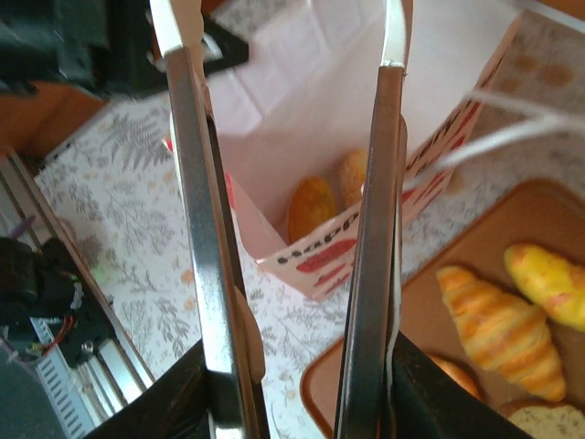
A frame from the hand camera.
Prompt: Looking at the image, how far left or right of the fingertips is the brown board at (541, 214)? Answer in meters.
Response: right: 0.279 m

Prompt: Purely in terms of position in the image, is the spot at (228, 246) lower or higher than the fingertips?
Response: higher

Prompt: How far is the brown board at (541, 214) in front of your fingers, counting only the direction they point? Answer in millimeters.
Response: ~292 mm

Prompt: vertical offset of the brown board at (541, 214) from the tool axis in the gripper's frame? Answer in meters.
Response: down: 0.101 m

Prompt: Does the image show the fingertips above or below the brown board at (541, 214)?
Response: below

